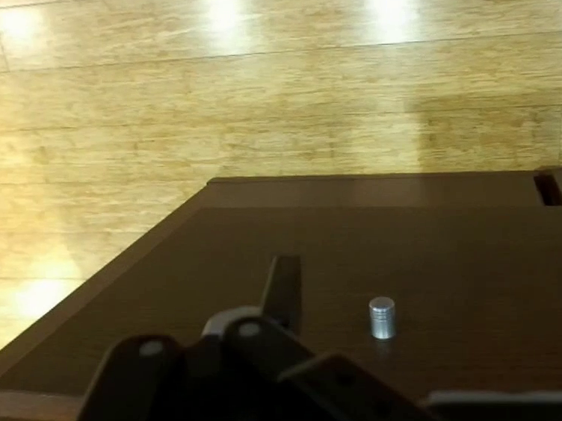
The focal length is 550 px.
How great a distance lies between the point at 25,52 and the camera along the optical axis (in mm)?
1334

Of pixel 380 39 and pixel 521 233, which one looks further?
pixel 380 39

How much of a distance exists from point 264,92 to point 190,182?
0.971ft

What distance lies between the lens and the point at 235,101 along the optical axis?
47.91 inches

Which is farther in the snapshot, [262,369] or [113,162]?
[113,162]

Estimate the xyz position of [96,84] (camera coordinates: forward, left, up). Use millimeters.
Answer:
(1309, 415, 286)

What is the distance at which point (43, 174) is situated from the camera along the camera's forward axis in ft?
4.773

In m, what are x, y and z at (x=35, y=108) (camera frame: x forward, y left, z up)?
(1.385, 0.577, 0.242)

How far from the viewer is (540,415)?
8.9cm

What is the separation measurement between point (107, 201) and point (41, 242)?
26.0 centimetres

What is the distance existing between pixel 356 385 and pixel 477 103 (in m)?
1.068

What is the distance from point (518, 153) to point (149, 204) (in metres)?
0.870

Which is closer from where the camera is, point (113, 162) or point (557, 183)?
point (557, 183)

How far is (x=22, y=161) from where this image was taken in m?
1.458

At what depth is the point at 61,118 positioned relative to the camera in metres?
1.372

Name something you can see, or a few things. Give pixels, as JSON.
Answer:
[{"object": "silver knob", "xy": [382, 318]}]

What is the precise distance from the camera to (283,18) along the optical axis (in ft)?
3.656

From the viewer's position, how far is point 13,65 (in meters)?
1.357
